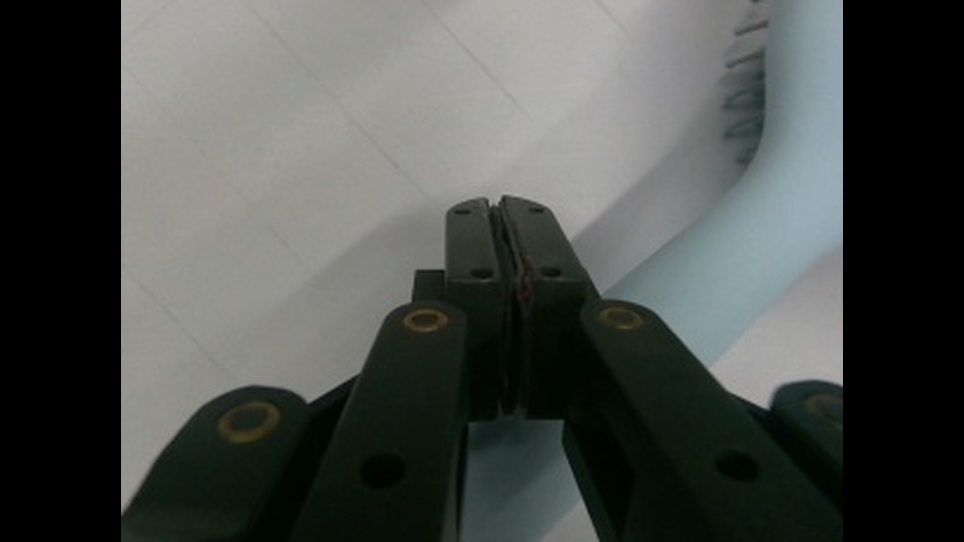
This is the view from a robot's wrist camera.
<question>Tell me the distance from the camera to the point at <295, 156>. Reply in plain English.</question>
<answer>11.5 centimeters from the camera.</answer>
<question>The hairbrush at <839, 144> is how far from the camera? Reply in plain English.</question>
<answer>Its depth is about 10.2 centimeters.</answer>
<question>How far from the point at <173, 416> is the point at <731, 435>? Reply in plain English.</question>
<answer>About 11.3 centimeters, straight-line.</answer>
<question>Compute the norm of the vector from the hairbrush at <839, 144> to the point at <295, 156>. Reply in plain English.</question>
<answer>Around 11.4 centimeters, point to point.</answer>
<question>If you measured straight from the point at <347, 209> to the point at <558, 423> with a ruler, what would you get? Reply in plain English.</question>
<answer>They're about 6.6 centimeters apart.</answer>
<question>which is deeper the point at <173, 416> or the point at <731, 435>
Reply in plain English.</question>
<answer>I think the point at <173, 416>.</answer>
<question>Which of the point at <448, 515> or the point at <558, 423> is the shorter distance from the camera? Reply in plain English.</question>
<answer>I'd say the point at <448, 515>.</answer>
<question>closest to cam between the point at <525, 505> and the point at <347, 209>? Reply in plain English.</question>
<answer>Should be the point at <525, 505>.</answer>
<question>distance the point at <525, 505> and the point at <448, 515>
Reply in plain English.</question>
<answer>That's roughly 4.8 centimeters.</answer>
